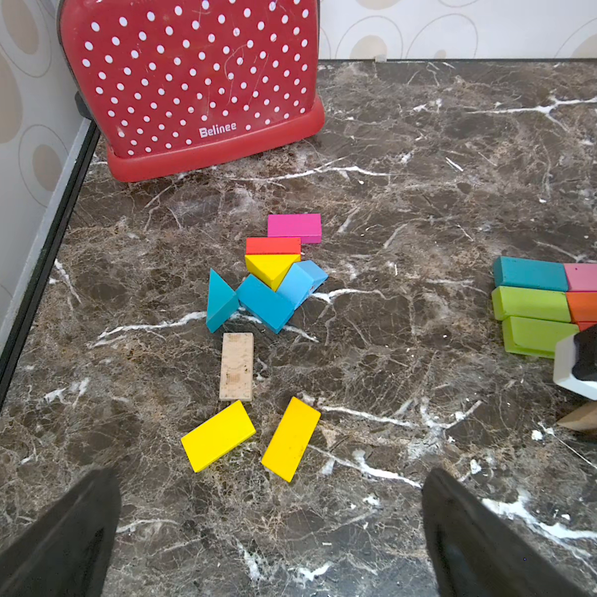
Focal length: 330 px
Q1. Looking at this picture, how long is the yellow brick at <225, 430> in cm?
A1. Looks like 6.0 cm.

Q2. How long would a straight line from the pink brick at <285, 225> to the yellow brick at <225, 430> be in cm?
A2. Best guess: 21.2 cm.

